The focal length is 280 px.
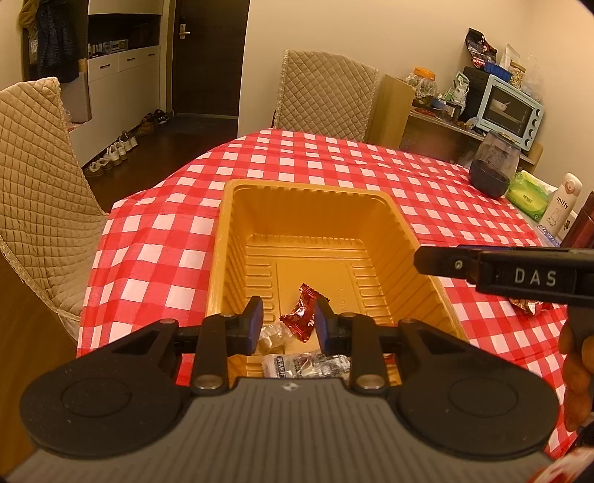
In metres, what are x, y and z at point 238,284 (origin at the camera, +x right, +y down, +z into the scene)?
(-0.050, 0.049, 0.270)

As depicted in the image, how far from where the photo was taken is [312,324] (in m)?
0.261

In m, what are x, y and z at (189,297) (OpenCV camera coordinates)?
(-0.106, 0.066, 0.274)

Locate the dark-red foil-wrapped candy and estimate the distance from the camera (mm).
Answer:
(303, 320), 263 mm

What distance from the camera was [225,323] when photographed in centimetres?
9.5

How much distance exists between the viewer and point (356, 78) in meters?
1.091

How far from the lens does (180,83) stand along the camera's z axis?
2.720 metres

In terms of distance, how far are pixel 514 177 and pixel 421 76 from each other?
79.2 cm

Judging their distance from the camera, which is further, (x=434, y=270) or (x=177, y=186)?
(x=177, y=186)

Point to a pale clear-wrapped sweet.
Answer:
(273,340)

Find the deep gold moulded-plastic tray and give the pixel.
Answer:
(238, 238)

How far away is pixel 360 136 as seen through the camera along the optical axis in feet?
4.062

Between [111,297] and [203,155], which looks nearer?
[111,297]

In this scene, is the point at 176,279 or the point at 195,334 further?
the point at 176,279

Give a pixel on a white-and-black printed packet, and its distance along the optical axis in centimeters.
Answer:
(304, 364), 21.3 centimeters

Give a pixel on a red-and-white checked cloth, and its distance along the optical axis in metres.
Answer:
(156,238), 0.328 metres

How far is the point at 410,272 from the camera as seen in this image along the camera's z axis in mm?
278

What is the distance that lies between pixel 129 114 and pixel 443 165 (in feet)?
8.645

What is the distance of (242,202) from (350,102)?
1.054 m

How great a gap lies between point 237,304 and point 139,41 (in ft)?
10.077

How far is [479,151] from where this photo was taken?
0.591 m

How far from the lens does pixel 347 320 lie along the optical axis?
9.8 cm
